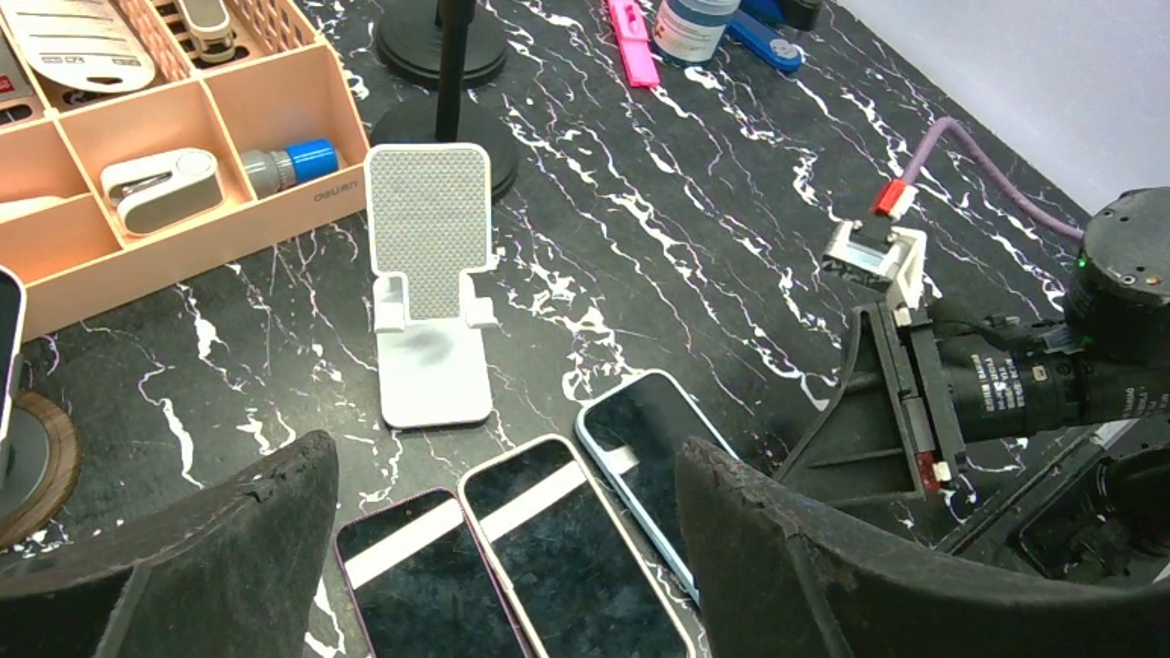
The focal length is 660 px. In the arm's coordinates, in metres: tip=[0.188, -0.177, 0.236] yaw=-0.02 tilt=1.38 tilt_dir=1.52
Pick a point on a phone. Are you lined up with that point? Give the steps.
Phone: pixel (605, 632)
Where the gripper would land if lowered vertically: (443, 606)
Error right in the picture: about 0.085 m
Error up in the picture: about -0.011 m
Picture right, in the arm's axes = (cos(yaw), sin(yaw)) = (cos(-0.02), sin(-0.02)) = (1.000, -0.020)
Picture up, in the arm's axes = (-sin(yaw), cos(yaw)) = (0.020, 1.000)
Move = error right * picture right + error up * picture up = 0.085 * (1.000, -0.020) + (-0.011) * (0.020, 1.000) = (0.085, -0.013) m
Goal = tip + move = (0.188, -0.177) + (0.085, -0.013) = (0.273, -0.190) m
Length of the move = sqrt(0.085^2 + (-0.013)^2) = 0.086 m
Lined up (within 0.02 m)? 0.086 >= 0.02, so no
